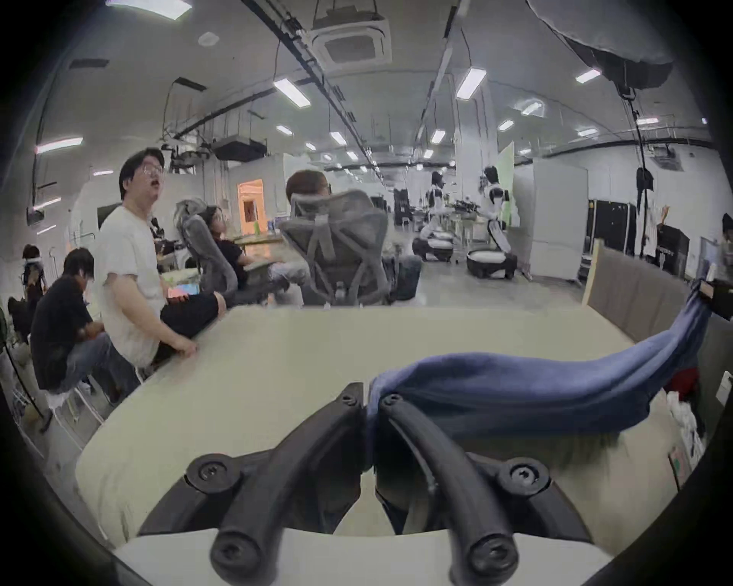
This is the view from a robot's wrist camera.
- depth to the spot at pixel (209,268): 1142 mm
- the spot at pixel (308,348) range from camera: 708 mm
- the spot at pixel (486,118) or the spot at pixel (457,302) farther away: the spot at pixel (486,118)
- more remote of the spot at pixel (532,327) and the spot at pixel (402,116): the spot at pixel (402,116)
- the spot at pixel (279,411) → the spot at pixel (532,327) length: 950 mm
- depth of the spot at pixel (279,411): 457 mm
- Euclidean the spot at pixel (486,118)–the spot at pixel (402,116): 2992 mm
